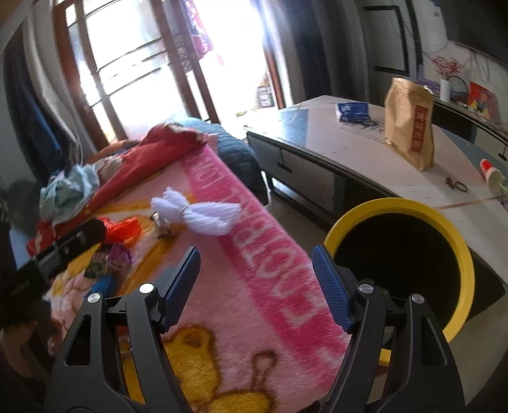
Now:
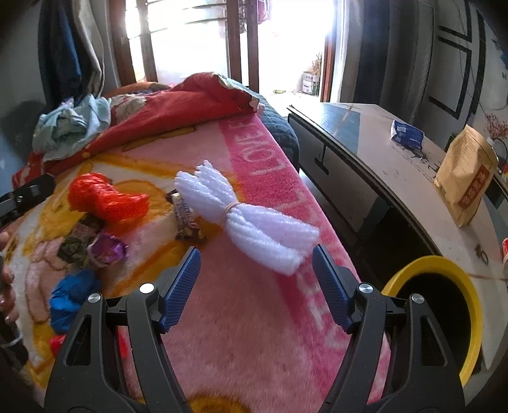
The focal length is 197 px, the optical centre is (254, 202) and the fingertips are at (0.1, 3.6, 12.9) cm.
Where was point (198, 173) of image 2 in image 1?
[165, 197]
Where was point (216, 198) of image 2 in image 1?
[176, 206]
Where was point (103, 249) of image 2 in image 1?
[116, 256]
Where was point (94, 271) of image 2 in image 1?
[112, 274]
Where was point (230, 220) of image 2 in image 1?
[184, 215]
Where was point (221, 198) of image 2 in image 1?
[179, 205]
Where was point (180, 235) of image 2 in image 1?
[160, 235]
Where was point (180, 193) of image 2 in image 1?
[156, 211]
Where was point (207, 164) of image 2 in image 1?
[169, 189]
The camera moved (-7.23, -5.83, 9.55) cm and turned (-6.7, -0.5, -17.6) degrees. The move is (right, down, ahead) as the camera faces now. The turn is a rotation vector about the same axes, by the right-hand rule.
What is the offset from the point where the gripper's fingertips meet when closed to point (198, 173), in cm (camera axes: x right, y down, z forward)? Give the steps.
Same point in image 1: (165, 197)
Lens distortion: too large to triangulate
Estimated depth ≈ 20.4 cm
Right of the camera ≈ -6.0 cm
Down from the camera ≈ -3.1 cm
From the fingertips = (right, down, depth) − fingertips = (-6.0, -3.1, 20.4) − (0.1, 3.6, 12.9) = (-6.1, -6.7, 7.5) cm
If I closed now, would that point be between the fingertips? no
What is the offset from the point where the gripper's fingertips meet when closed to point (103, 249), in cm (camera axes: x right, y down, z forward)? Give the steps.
Same point in image 1: (116, 256)
Lens distortion: too large to triangulate
Estimated depth ≈ 14.1 cm
Right of the camera ≈ -14.2 cm
Down from the camera ≈ 4.5 cm
From the fingertips = (right, down, depth) − fingertips = (-14.2, 4.5, 14.1) − (0.1, 3.6, 12.9) = (-14.3, 0.9, 1.2) cm
If I closed now, would that point be between the fingertips? no
